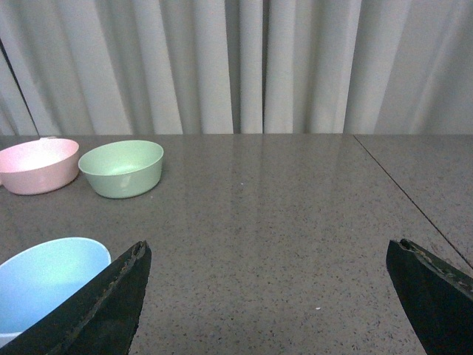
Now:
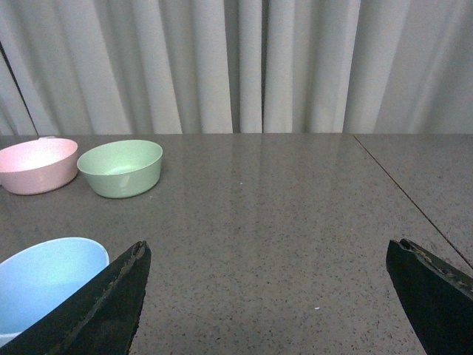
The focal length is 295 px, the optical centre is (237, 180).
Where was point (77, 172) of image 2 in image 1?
[79, 172]
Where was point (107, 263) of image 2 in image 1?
[108, 263]
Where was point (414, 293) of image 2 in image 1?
on the gripper
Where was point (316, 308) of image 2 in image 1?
[317, 308]
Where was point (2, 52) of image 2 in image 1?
[3, 52]
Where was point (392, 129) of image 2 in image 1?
[392, 130]
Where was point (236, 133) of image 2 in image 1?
[236, 133]
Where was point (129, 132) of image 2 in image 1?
[130, 132]
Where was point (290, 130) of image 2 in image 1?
[290, 131]
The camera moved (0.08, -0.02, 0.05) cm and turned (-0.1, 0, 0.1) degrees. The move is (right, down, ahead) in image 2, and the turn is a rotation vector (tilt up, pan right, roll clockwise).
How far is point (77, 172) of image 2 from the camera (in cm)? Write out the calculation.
Same point in image 1: (79, 172)
Lens distortion: small
Without the rotation = (79, 172) rotated by (0.1, 0, -0.1) degrees = (79, 172)
Disparity in x = 79 - 77 = 2 px, too small to triangulate
Depth ≈ 46.8 cm
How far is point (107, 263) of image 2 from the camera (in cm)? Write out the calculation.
Same point in image 1: (108, 263)
Lens distortion: small
Without the rotation = (108, 263) rotated by (0.1, 0, -0.1) degrees = (108, 263)
Disparity in x = 108 - 107 = 1 px, too small to triangulate
Depth ≈ 19.8 cm
